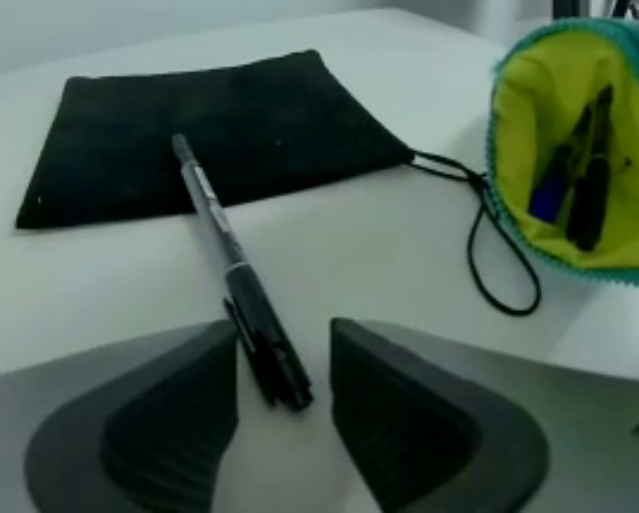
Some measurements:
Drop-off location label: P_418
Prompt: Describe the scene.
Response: A dark pen lies on a white table, with one end resting on a flat black cloth pouch with a cord. At the right is an open round case with a teal edge and yellow-green lining, holding a few dark items. Two dark gripper jaws show at the bottom.

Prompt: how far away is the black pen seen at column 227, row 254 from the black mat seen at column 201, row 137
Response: About 8.7 cm.

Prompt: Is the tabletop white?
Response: Yes, the tabletop is white.

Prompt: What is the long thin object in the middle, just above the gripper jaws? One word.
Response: Pen

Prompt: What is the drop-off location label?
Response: P_418

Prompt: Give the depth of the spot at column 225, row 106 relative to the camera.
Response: About 20.8 cm.

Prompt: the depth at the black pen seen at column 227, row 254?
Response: About 13.5 cm.

